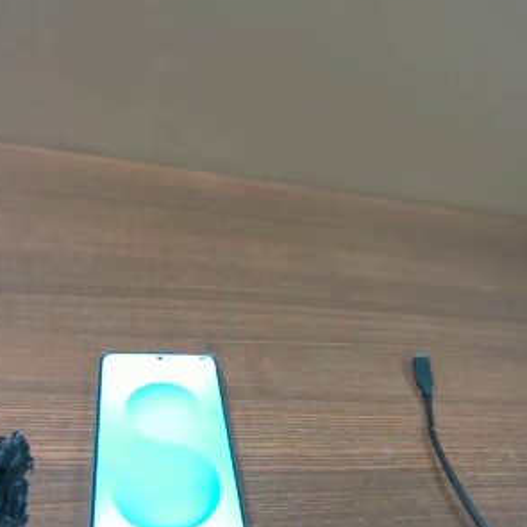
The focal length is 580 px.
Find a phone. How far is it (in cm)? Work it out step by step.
Pixel: (168, 513)
Endpoints: (95, 468), (236, 468)
Apparent size = 236 - 95 = 141 px
Physical size ≈ 6.8 cm
Distance from the camera = focal length × physical size / apparent size = 580 × 6.8 / 141 = 28.0 cm
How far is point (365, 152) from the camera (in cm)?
64.7
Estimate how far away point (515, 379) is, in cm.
43.5
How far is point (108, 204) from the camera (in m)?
0.504
